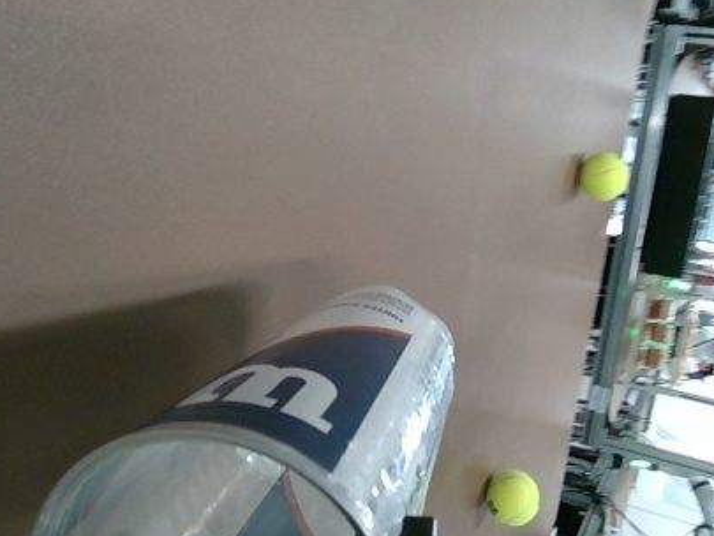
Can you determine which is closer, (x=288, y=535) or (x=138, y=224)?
(x=288, y=535)

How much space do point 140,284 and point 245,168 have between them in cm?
7.4

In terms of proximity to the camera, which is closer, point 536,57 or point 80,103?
point 80,103

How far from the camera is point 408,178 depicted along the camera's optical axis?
458 mm

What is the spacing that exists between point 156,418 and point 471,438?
1.956 feet

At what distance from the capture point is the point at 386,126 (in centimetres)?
42.0

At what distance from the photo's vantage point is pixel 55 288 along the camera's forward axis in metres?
0.24

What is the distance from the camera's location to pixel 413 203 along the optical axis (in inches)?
18.64

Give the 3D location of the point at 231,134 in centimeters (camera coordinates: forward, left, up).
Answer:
(30.1, 5.2, 5.5)

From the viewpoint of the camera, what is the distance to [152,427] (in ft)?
0.48

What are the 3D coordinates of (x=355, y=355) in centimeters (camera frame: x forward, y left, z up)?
(20.0, 0.0, -2.6)

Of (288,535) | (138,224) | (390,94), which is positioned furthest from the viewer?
(390,94)

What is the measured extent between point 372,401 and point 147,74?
0.15 m

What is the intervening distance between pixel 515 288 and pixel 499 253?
9.9cm

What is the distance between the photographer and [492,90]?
0.57 m

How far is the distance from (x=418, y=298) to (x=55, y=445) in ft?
1.00

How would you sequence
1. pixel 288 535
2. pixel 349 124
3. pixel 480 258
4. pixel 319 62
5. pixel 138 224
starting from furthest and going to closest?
pixel 480 258, pixel 349 124, pixel 319 62, pixel 138 224, pixel 288 535

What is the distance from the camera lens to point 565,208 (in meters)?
0.91

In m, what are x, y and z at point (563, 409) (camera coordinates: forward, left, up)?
(1.224, -0.384, -0.264)

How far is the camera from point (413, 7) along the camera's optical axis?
423 mm

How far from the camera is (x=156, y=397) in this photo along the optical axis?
28.8 cm

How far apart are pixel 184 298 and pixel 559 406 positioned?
1.01m

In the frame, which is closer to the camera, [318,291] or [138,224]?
[138,224]
